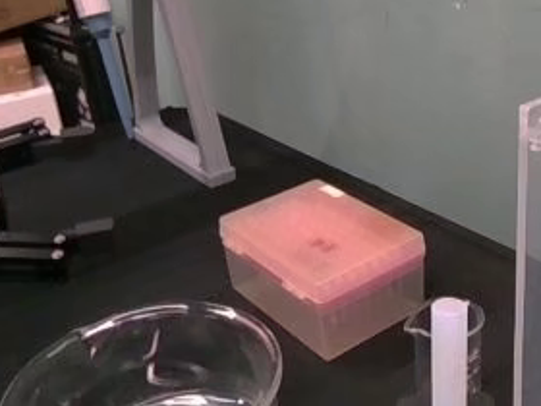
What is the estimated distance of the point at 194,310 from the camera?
1.030 feet

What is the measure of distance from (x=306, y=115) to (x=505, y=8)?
488mm

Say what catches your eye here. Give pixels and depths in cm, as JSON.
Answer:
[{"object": "rod", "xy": [451, 395], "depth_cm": 15.0}]

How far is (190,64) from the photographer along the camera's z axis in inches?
26.62

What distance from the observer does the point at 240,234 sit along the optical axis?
1.638 ft

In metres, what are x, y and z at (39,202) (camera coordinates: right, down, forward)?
(-0.199, -0.002, 0.710)

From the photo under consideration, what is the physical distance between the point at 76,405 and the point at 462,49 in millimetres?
688

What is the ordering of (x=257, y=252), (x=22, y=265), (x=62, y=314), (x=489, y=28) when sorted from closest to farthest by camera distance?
(x=22, y=265)
(x=257, y=252)
(x=62, y=314)
(x=489, y=28)

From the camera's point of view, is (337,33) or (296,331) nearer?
(296,331)

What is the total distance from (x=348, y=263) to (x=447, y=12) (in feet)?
1.717

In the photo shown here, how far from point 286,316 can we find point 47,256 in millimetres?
152

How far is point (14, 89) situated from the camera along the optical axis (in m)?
1.773

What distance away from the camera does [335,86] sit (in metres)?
1.133

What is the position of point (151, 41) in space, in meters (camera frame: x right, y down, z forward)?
(-0.111, -0.154, 0.742)

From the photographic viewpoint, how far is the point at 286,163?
0.715m

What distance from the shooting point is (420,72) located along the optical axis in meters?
0.957

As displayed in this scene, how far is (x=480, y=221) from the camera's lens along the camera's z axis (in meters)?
0.959

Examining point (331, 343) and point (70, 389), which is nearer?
point (70, 389)
